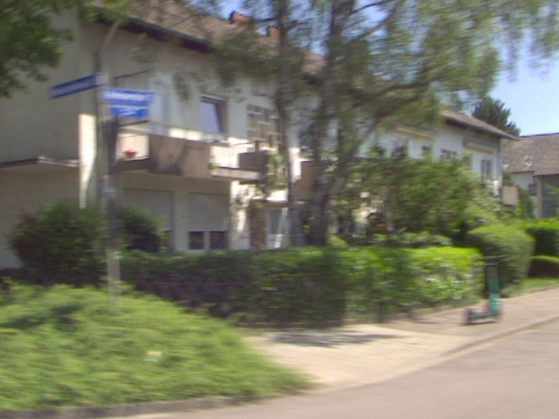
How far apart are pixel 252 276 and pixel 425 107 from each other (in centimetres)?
603

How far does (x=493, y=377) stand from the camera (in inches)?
355

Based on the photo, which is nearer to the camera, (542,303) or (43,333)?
(43,333)

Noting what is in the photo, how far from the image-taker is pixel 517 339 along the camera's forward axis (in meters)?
13.0

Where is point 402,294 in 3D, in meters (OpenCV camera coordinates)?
(2.38, 1.61, 14.34)

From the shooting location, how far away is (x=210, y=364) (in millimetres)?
7757

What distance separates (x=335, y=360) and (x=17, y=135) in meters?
11.8

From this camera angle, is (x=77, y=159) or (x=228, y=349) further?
(x=77, y=159)

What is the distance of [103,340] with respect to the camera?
7661 millimetres

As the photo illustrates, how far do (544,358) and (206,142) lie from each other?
35.7ft

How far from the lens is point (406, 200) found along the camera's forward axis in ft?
57.6

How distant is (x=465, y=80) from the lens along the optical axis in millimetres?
13234

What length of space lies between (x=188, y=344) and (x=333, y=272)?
17.3ft

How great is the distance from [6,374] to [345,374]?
4244 mm

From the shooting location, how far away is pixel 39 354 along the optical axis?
7.41m

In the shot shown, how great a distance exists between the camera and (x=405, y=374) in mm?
9328

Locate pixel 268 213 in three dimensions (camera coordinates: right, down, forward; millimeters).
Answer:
(-387, 127, 22758)

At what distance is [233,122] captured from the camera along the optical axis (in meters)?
21.3

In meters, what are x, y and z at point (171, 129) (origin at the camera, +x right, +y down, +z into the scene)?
(-2.92, -2.07, 19.12)

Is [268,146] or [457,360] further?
[268,146]

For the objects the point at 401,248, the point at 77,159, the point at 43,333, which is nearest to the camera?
the point at 43,333

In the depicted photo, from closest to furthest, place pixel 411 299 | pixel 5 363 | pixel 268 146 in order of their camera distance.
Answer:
pixel 5 363 < pixel 411 299 < pixel 268 146

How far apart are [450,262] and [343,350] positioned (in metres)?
6.35
